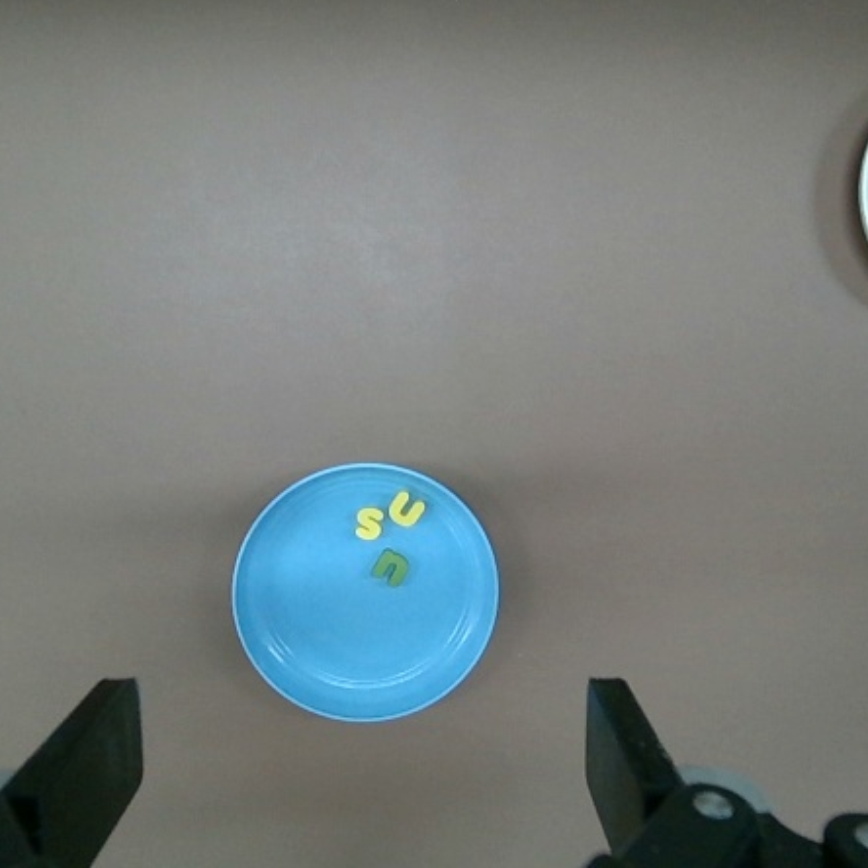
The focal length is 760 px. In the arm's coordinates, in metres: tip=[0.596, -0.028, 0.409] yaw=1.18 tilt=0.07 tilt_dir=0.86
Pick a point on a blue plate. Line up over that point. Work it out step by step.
Blue plate: pixel (321, 634)
Where the gripper would land: (366, 430)
Error right in the image ≈ -0.039 m
Error up in the image ≈ -0.155 m
Image right, in the arm's axes = (cos(yaw), sin(yaw)) = (cos(1.18), sin(1.18)) = (0.381, 0.925)
Image up, in the arm's axes = (-sin(yaw), cos(yaw)) = (-0.925, 0.381)
Move = error right × image right + error up × image up = -0.039 × (0.381, 0.925) + (-0.155) × (-0.925, 0.381) = (0.129, -0.095) m
New position = tip + move = (0.596, -0.028) + (0.129, -0.095) = (0.725, -0.123) m
Length of the move = √(0.129² + (-0.095)²) = 0.160 m
Already lined up (within 0.02 m)? 0.160 ≥ 0.02, so no
